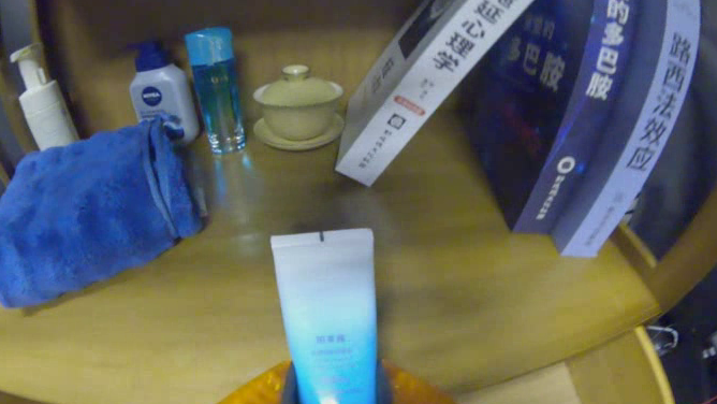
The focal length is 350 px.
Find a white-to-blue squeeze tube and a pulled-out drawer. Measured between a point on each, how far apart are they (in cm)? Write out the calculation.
White-to-blue squeeze tube: at (327, 318), depth ≈ 12.5 cm
Pulled-out drawer: at (558, 403), depth ≈ 24.3 cm
Offset in the image plane ≈ 24.9 cm
Depth offset = 24.3 - 12.5 = 11.8 cm
Distance = √(offset in the image plane² + depth offset²) = √(24.9² + 11.8²) = 27.6 cm
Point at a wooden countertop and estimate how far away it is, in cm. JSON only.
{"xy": [484, 297], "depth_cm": 20.7}
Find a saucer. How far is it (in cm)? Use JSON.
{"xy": [286, 144], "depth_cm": 31.4}
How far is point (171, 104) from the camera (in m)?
0.303
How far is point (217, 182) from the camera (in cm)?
29.3
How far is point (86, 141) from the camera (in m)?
0.230
